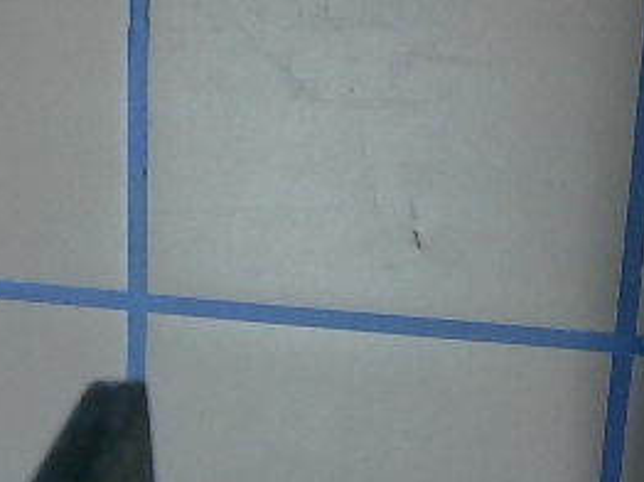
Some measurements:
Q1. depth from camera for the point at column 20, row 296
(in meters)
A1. I'd estimate 0.592 meters.

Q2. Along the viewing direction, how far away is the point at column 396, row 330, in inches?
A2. The point at column 396, row 330 sits about 22.1 inches away.

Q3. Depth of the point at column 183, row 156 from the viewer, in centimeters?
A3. Roughly 55.8 centimeters.

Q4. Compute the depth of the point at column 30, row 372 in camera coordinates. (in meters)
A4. Depth: 0.600 meters.

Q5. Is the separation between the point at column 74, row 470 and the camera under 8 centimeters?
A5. no

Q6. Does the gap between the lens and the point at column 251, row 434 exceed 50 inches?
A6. no

